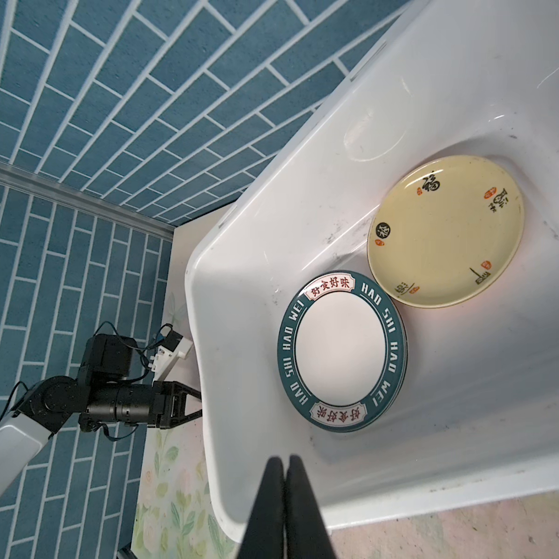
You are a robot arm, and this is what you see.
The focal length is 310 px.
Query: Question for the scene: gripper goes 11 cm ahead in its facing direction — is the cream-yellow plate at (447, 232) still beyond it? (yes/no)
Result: Yes
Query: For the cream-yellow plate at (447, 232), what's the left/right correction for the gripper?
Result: 17.6 cm right
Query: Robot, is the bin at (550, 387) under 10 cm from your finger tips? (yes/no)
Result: No
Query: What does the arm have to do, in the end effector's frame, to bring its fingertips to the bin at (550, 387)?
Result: 22.4 cm right, 9.5 cm down, 13.3 cm forward
